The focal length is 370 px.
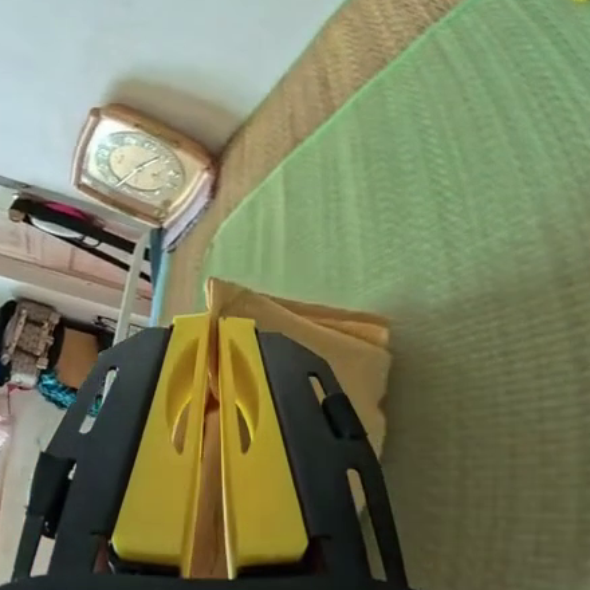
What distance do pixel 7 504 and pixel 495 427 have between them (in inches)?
140.67

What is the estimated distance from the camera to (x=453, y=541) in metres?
0.276

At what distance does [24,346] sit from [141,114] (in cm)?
196.8

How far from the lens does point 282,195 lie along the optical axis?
716mm

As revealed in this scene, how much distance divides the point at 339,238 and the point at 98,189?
1011mm

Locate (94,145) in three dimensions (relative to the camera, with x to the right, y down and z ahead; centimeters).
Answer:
(-58.2, -47.3, 97.6)

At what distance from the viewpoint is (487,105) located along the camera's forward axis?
386 mm

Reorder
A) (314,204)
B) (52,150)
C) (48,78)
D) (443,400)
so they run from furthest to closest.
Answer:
(52,150)
(48,78)
(314,204)
(443,400)

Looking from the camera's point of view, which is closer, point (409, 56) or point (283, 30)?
point (409, 56)

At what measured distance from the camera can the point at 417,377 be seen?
376 millimetres

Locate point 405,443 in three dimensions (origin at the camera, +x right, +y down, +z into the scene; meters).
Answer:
(0.117, 0.145, 0.359)

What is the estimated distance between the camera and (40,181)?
46.62 inches

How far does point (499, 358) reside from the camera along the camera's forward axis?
0.313 m

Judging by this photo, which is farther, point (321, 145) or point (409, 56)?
point (321, 145)

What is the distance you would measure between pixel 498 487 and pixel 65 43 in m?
1.170

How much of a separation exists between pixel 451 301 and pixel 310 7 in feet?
2.372

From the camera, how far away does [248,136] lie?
3.133 ft

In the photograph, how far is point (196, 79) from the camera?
0.868 meters

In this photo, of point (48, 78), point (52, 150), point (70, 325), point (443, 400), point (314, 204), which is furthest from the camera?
point (70, 325)

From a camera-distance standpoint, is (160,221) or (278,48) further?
(160,221)

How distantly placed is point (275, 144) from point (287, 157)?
0.093m

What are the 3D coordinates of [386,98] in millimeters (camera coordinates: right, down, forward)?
(151, -295, 532)

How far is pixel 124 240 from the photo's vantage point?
4.715 feet
